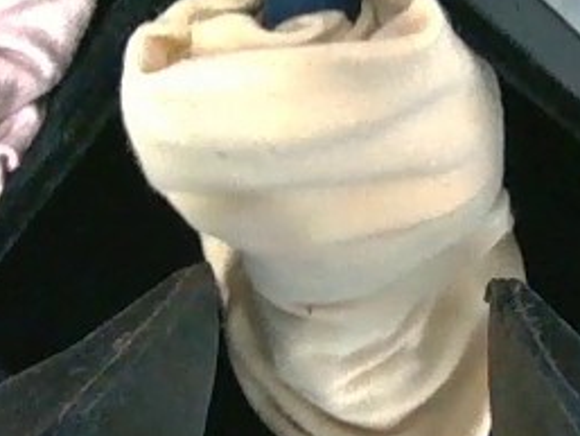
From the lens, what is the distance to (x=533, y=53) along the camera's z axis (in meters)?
0.11

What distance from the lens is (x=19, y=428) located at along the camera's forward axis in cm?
8.9

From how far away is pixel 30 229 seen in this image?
133 millimetres

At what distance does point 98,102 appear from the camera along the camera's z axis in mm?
124

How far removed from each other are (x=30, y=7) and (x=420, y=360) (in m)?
0.07

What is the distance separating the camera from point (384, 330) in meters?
0.14

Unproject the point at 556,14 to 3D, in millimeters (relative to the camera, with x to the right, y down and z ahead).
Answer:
(29, -22, 105)

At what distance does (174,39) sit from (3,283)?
0.144 ft

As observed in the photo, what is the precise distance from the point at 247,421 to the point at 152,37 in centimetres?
6.8

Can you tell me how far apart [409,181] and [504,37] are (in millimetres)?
23

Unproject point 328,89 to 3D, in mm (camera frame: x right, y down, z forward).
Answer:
(4, -14, 108)

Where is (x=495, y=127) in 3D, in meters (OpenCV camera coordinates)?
(0.026, -0.011, 0.120)

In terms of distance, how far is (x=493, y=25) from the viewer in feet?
0.34

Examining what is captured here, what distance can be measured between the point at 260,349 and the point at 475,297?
3.2cm

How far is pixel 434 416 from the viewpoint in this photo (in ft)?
0.49

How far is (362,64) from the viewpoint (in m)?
0.11

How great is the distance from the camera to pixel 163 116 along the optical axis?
0.369 feet
